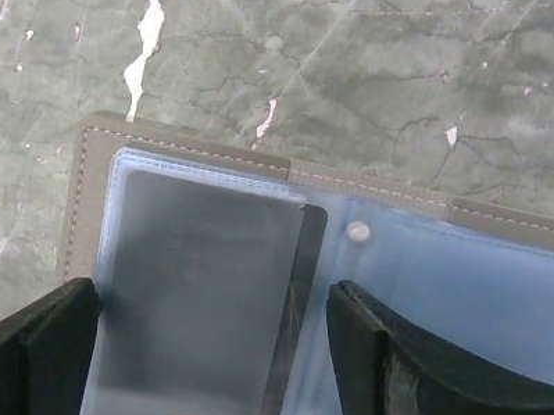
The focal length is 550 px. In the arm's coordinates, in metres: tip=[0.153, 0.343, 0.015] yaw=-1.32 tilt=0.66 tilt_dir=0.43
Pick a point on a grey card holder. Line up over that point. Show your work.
Grey card holder: pixel (214, 247)
Where the gripper would land: (224, 282)
Gap right in the picture ≈ -0.003 m
Gap up in the picture ≈ 0.010 m
Picture right, in the arm's axes = (cos(yaw), sin(yaw)) = (cos(-1.32), sin(-1.32)) = (0.248, -0.969)
Picture up, in the arm's axes = (-sin(yaw), cos(yaw)) = (0.969, 0.248)
Move = gap right · picture right + gap up · picture up = -0.003 · (0.248, -0.969) + 0.010 · (0.969, 0.248) = (0.009, 0.005) m
New position = tip + move = (0.153, 0.343) + (0.009, 0.005) = (0.162, 0.348) m
Distance to move = √(0.009² + 0.005²) = 0.010 m
Lined up before the move (within 0.02 m)? 0.010 < 0.02, so yes
